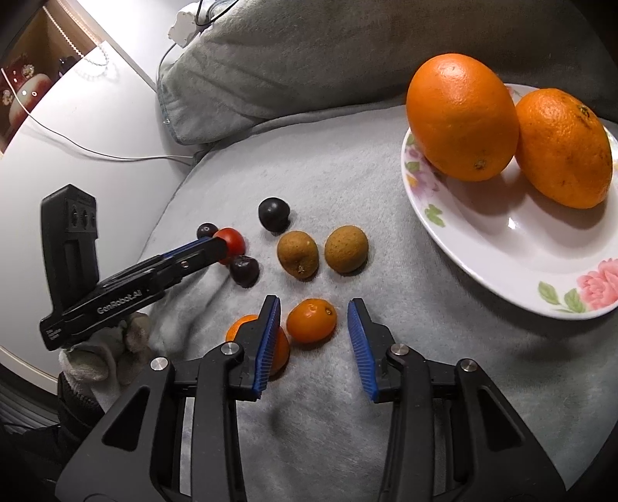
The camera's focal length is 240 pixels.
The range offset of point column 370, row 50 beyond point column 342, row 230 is twenty-eight millimetres.
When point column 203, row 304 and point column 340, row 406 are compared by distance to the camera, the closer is point column 340, row 406.
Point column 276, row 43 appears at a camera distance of one hundred eighty-eight millimetres.
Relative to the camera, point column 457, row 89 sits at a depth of seventy-four millimetres.
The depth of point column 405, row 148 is one hundred twenty-nine millimetres.
